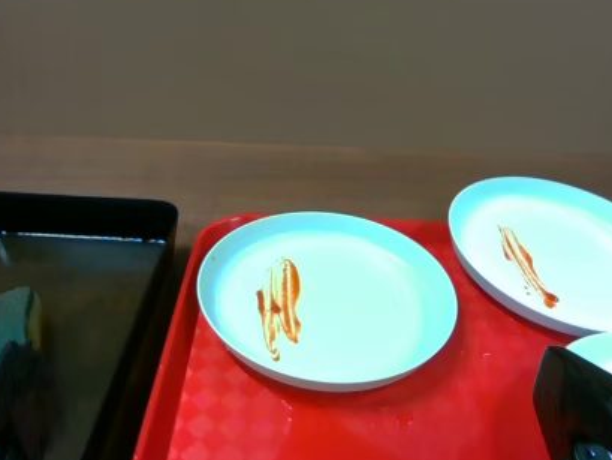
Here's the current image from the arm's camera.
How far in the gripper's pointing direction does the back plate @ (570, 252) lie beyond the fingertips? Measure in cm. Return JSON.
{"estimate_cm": 28.6}
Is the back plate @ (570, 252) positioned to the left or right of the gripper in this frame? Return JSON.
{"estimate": "right"}
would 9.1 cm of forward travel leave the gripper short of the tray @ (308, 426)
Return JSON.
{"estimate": true}
